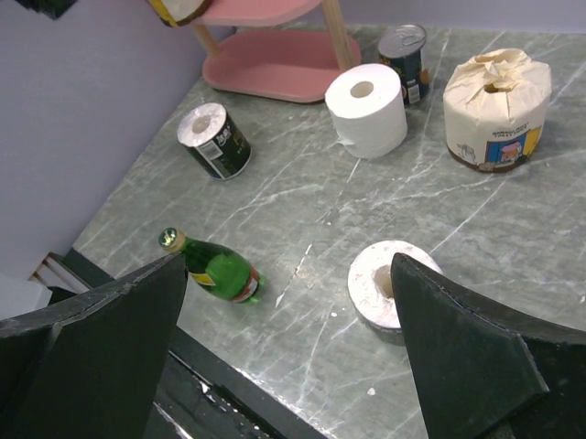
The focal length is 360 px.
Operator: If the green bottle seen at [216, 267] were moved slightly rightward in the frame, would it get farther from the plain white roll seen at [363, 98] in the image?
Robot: no
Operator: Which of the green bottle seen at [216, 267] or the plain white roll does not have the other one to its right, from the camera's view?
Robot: the plain white roll
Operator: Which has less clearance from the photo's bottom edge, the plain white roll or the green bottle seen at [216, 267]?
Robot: the green bottle
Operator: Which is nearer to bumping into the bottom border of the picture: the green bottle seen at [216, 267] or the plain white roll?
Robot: the green bottle
